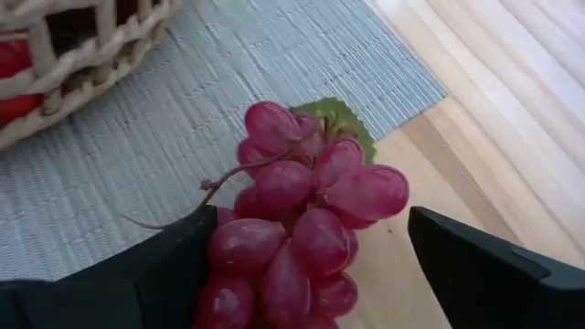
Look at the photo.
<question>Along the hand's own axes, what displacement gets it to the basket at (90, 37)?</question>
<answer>Left by 0.087m, up by 0.063m, forward by 0.025m</answer>
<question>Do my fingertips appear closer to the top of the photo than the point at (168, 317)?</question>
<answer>Yes</answer>
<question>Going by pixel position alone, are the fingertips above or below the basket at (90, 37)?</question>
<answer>Below</answer>
